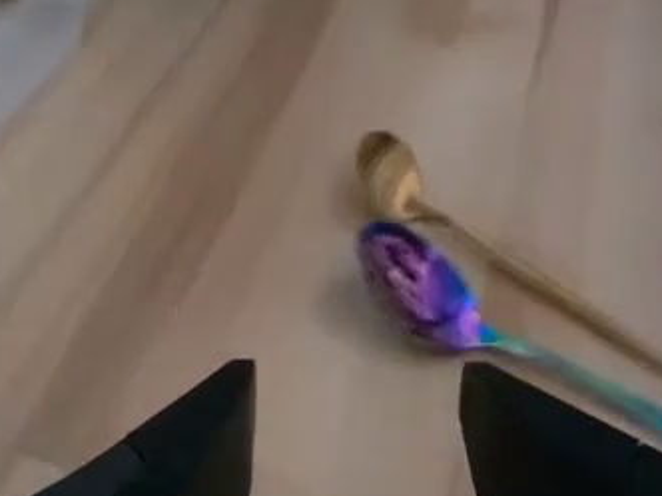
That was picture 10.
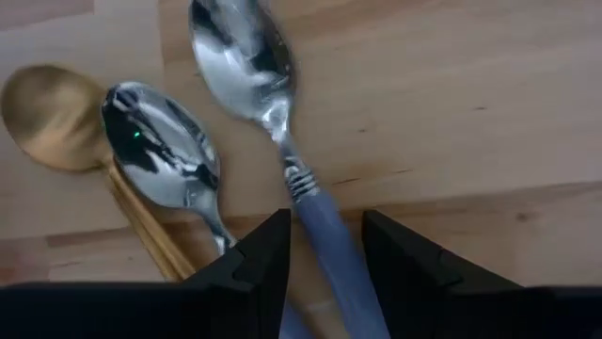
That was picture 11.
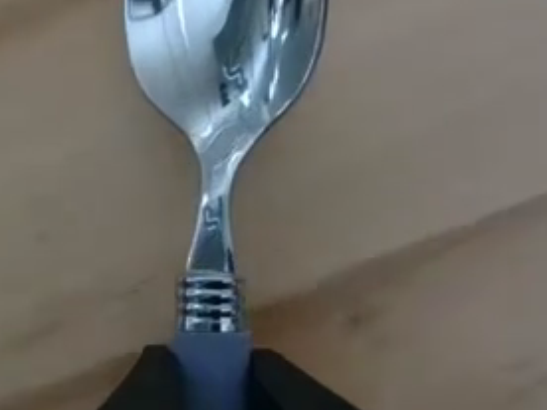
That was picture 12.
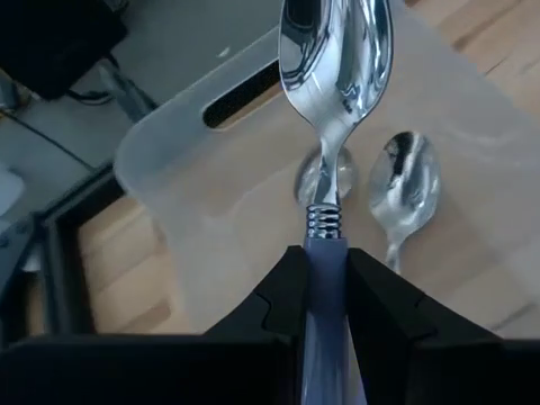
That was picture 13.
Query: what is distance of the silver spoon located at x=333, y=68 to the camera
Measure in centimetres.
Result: 10.9 cm
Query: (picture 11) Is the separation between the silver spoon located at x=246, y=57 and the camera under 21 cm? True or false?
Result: True
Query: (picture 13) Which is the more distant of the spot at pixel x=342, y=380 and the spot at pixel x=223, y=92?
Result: The spot at pixel x=223, y=92
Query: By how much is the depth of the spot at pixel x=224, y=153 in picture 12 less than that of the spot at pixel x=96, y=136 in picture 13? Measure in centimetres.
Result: 160.7 cm
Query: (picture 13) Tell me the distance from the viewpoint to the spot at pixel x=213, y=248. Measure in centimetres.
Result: 22.4 cm
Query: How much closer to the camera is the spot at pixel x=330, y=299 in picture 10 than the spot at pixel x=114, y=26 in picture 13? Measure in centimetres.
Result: 168.1 cm
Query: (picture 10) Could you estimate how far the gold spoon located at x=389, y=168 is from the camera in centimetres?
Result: 26.8 cm
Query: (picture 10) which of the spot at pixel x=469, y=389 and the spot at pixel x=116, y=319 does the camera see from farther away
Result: The spot at pixel x=116, y=319
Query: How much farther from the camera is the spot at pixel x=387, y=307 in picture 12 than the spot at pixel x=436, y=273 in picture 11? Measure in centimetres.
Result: 6.4 cm
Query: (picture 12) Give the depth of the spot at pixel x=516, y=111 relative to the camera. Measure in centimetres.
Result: 13.5 cm
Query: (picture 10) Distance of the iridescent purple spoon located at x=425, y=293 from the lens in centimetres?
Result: 23.5 cm
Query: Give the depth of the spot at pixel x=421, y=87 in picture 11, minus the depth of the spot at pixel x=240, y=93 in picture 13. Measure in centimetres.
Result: -14.8 cm
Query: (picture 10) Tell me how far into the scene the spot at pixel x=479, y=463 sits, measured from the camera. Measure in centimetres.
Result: 9.5 cm
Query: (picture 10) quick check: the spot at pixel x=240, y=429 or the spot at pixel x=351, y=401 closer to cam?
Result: The spot at pixel x=240, y=429
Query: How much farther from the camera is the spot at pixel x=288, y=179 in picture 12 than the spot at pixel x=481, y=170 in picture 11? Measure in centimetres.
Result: 2.3 cm
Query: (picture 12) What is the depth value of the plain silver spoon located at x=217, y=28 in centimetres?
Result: 11.3 cm
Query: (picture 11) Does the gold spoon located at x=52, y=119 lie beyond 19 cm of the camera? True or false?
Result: False
